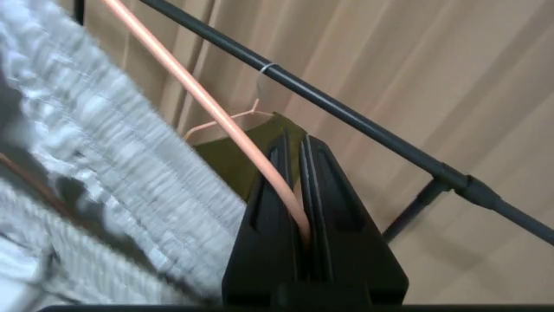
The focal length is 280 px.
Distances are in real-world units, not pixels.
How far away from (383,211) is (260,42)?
0.563 meters

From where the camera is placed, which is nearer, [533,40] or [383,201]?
[533,40]

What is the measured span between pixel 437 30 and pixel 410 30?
0.047 metres

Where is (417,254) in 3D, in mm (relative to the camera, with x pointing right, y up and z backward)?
(436, -294, -842)

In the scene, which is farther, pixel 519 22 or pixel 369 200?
pixel 369 200

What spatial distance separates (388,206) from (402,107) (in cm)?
30.5

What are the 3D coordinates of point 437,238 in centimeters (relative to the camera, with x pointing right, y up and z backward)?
(47.0, -23.4, -79.6)

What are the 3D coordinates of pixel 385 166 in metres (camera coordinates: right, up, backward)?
(0.289, -0.025, -0.720)

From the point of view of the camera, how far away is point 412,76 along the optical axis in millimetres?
576

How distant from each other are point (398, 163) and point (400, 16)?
34.4cm

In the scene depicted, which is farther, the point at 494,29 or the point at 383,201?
the point at 383,201

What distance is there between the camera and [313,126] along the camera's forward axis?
0.708m

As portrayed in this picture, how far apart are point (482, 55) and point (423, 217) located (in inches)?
17.33

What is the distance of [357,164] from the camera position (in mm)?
735

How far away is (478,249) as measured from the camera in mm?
778

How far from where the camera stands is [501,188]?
668 mm

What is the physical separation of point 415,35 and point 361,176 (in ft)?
1.193

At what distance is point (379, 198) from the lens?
0.776 metres

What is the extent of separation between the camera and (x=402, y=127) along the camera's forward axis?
2.095 ft

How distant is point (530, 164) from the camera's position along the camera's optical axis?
0.614 metres

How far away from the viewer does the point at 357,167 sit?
0.741 metres
